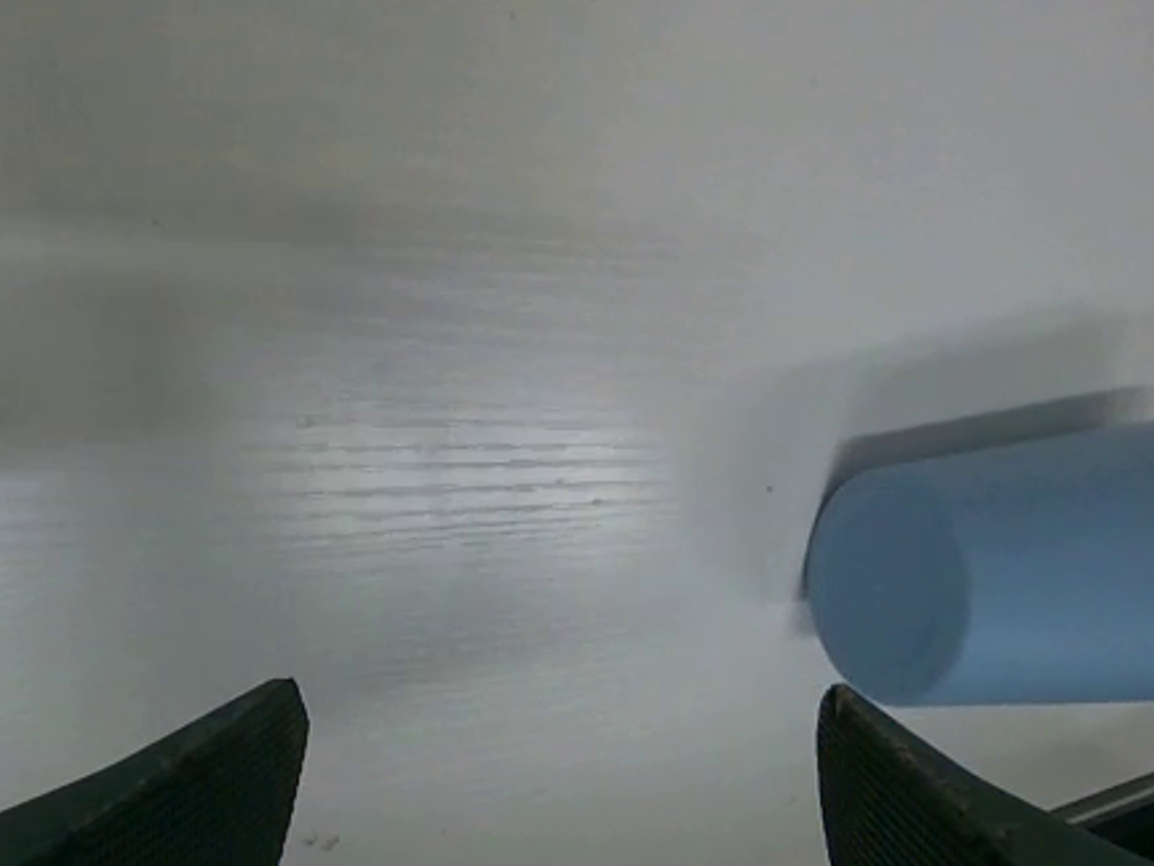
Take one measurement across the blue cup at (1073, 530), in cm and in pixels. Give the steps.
True size ≈ 7.0 cm
Edges: (1067, 435), (1086, 702)
Apparent size = √((1086 - 1067)² + (702 - 435)²) = 268 px
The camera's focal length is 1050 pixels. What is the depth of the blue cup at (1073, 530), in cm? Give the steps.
Depth = focal length × true size / apparent size = 1050 × 7.0 / 268 = 27.4 cm
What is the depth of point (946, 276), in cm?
27.0
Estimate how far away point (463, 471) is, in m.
0.22
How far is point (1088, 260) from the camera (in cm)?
29.8
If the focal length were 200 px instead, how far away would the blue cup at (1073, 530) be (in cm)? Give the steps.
Depth = focal length × true size / apparent size = 200 × 7.0 / 268 = 5.2 cm
